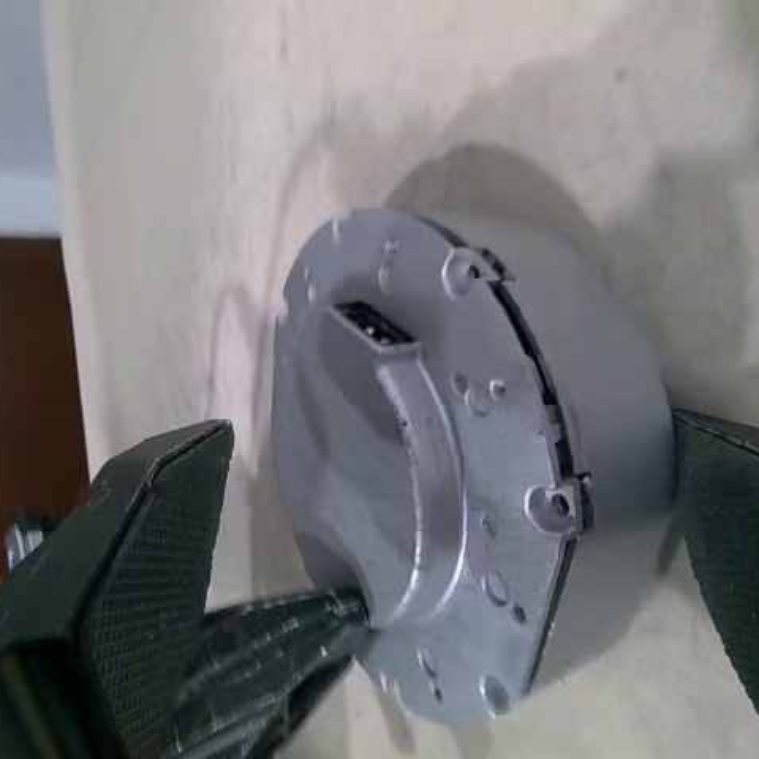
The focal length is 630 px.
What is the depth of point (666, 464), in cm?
9.0
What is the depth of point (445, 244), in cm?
9.0
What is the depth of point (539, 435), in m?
0.082
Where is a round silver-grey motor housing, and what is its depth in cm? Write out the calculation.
Pixel: (473, 419)
Endpoints: (473, 217), (473, 720)
Apparent size = 720 - 217 = 503 px
Physical size ≈ 8.1 cm
Distance from the camera = focal length · physical size / apparent size = 630 · 8.1 / 503 = 10.1 cm
